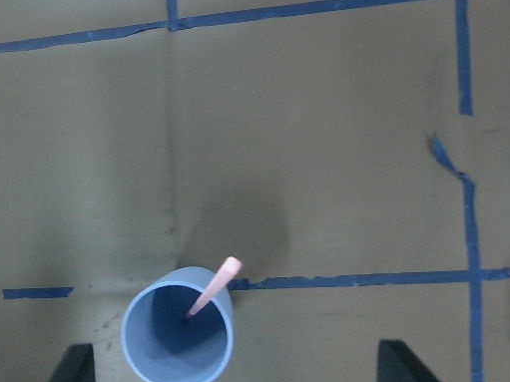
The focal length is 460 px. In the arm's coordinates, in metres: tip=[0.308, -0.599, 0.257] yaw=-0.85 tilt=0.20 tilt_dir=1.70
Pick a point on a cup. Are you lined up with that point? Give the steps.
Cup: at (178, 354)
Spot straight below the gripper: (260, 254)
Offset right in the picture ≈ -0.066 m
Offset up in the picture ≈ -0.075 m
Picture right, in the arm's axes = (cos(yaw), sin(yaw)) = (cos(-0.85), sin(-0.85)) = (0.660, -0.751)
Picture up, in the arm's axes = (-sin(yaw), cos(yaw)) = (0.751, 0.660)
Move = offset right × picture right + offset up × picture up = -0.066 × (0.660, -0.751) + (-0.075) × (0.751, 0.660) = (-0.100, 0.000) m
New position = tip + move = (0.308, -0.599) + (-0.100, 0.000) = (0.208, -0.599) m
Distance to move = √((-0.100)² + 0.000²) = 0.100 m
Lined up (within 0.02 m)? 0.100 ≥ 0.02, so no
